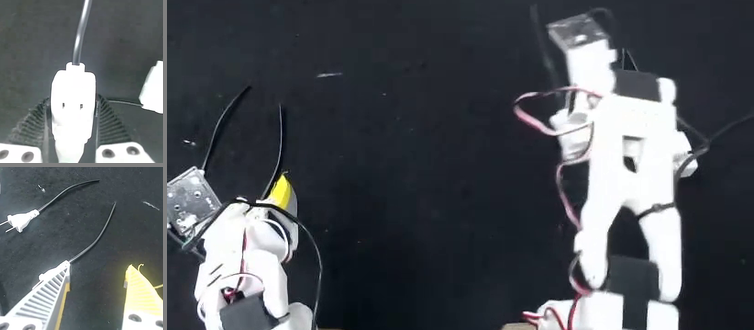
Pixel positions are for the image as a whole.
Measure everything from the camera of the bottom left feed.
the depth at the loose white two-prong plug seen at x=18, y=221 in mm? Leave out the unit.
200

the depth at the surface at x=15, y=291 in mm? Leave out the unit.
177

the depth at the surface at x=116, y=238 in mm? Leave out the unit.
233

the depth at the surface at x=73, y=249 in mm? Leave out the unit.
211

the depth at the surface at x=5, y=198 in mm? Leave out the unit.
220

